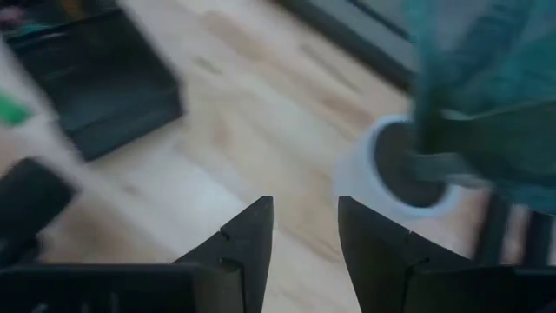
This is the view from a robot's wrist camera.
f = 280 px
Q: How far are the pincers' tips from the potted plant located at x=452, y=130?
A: 9.2cm.
